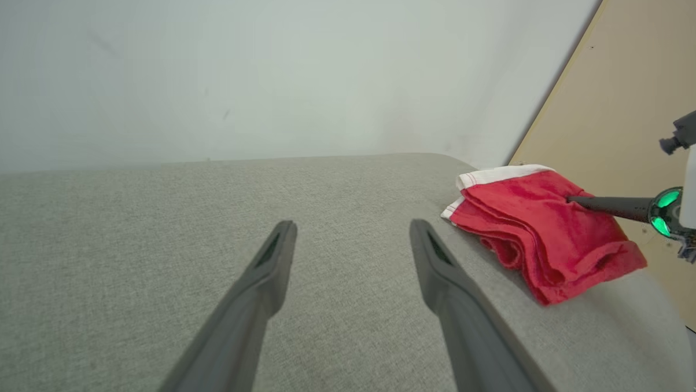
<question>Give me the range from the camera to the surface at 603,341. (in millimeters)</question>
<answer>I'd say 231 millimeters.</answer>
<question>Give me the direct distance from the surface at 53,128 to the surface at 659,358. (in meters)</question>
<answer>It's about 0.730 meters.</answer>
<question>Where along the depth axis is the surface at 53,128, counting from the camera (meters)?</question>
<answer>Depth: 0.362 meters.</answer>
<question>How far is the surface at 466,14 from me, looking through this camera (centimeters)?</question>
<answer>It's roughly 72.5 centimeters from the lens.</answer>
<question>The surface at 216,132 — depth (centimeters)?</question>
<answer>I'd say 50.1 centimeters.</answer>
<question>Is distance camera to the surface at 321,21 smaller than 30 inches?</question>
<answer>yes</answer>
